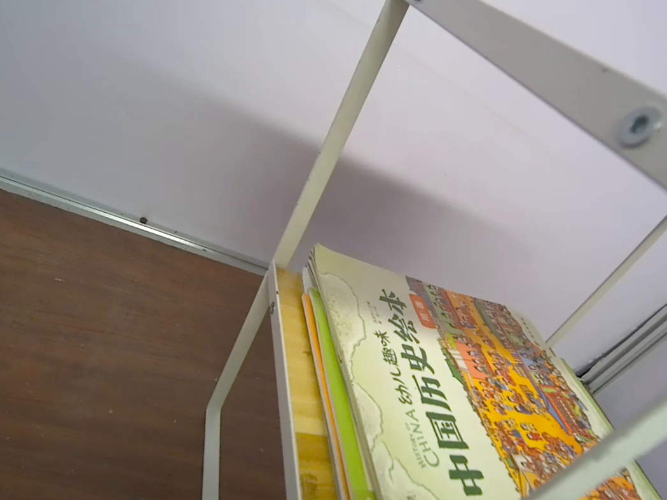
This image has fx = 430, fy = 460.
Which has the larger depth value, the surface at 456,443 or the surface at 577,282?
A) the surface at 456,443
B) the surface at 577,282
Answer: B
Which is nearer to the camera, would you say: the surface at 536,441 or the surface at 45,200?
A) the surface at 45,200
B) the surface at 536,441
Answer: B
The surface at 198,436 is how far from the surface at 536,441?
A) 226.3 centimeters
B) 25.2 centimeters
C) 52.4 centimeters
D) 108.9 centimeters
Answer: B
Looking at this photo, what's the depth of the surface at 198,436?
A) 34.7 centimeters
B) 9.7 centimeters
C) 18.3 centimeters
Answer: A
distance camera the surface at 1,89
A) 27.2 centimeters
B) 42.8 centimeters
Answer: B
